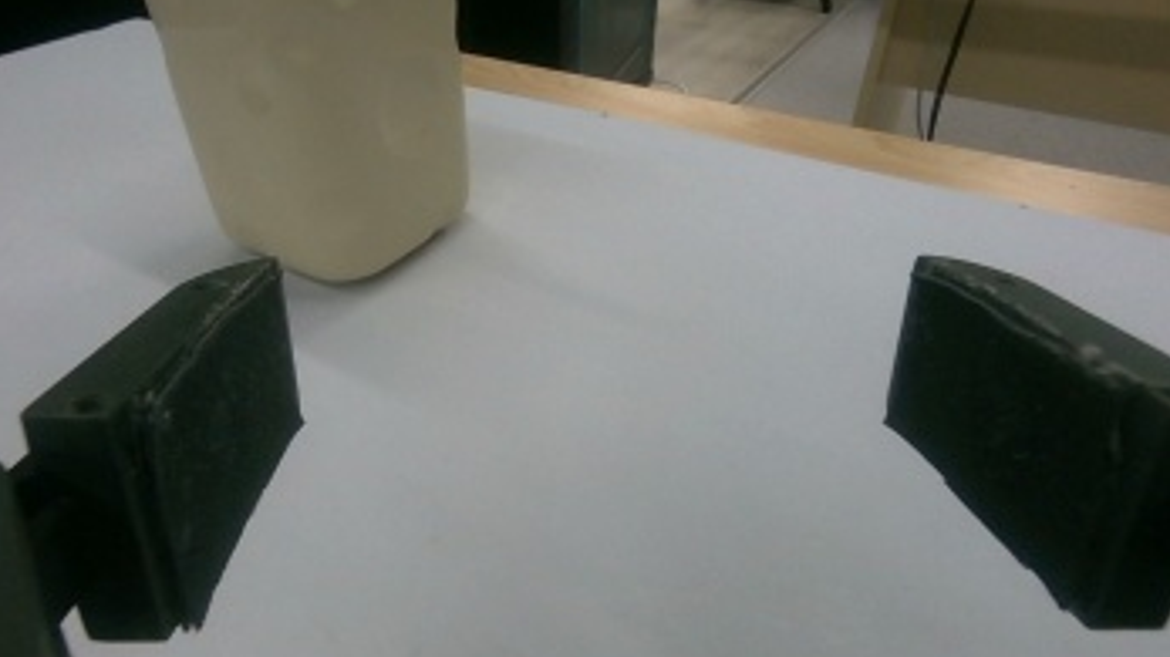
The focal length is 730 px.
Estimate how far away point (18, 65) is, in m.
0.49
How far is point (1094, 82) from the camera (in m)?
1.22
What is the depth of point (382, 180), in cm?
24.7
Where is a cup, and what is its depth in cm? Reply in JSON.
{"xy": [301, 8], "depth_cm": 20.4}
